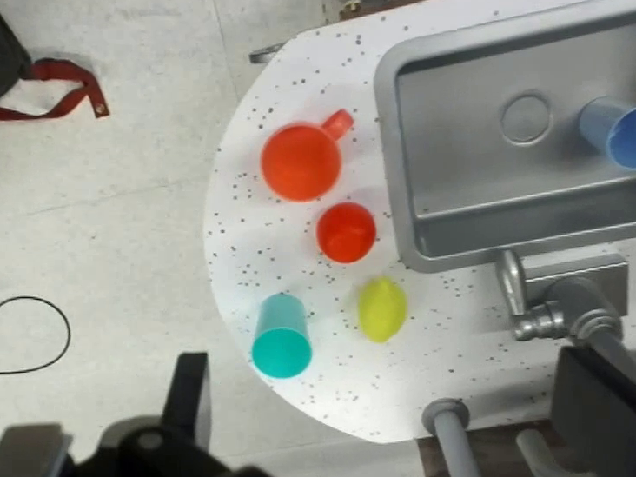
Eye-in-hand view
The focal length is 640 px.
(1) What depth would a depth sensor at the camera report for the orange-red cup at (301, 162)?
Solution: 0.455m.
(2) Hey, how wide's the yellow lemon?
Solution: 0.040m.
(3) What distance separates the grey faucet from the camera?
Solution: 0.473m.
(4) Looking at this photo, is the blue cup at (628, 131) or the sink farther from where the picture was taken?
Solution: The sink.
